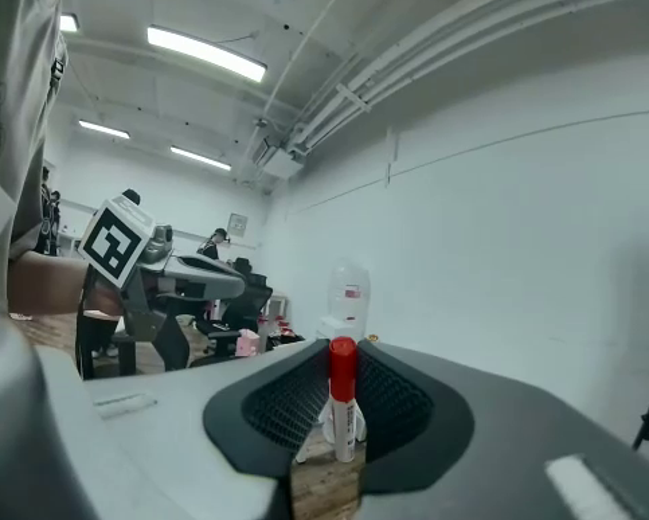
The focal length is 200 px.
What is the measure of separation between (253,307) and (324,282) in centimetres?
86.4

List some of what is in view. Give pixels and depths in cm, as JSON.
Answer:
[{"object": "marker", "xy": [343, 398], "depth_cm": 11.8}]

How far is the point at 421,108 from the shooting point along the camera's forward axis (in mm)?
1405

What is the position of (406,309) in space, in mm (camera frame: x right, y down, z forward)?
(552, 347, 1299)

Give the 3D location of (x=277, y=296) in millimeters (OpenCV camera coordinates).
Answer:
(-668, 515, 2866)

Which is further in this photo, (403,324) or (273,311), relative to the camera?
(273,311)

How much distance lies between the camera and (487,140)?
0.902 meters

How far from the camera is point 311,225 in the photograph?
9.281 ft

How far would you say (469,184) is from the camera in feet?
3.300

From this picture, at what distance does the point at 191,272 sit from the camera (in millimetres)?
210

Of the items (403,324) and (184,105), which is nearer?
(403,324)

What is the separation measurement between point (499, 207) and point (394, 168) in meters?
0.986

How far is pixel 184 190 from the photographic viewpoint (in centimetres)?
417.8

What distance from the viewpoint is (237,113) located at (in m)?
2.776

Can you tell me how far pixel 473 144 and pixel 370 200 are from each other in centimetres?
100.7

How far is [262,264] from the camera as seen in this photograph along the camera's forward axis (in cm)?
467.0

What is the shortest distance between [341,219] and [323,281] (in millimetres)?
725

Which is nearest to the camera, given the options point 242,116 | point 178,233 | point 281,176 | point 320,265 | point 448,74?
point 448,74
